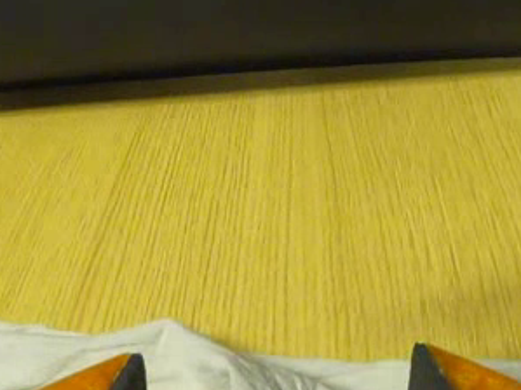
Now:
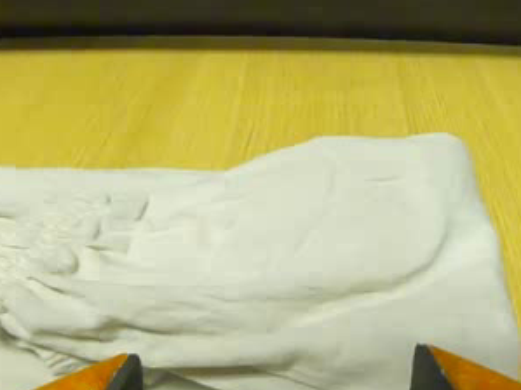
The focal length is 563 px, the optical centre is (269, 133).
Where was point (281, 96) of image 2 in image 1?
out of view
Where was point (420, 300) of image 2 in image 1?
out of view
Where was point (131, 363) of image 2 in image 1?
on the gripper
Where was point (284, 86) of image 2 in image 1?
out of view
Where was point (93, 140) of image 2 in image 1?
out of view
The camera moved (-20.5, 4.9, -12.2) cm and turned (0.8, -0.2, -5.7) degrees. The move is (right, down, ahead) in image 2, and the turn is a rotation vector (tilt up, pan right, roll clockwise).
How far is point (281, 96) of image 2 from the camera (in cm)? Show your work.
Match in image 1: out of view, so can't triangulate
Depth by eye ≈ 47.3 cm
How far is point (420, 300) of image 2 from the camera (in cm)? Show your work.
Match in image 1: out of view, so can't triangulate
Depth by eye ≈ 25.3 cm
